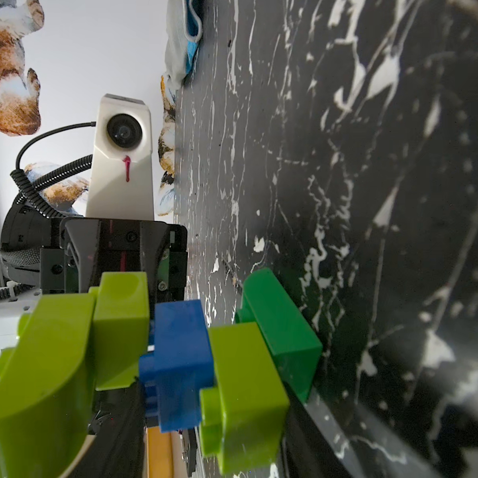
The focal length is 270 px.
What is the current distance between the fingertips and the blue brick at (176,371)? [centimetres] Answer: 2.7
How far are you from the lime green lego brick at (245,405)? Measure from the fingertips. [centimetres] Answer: 3.0
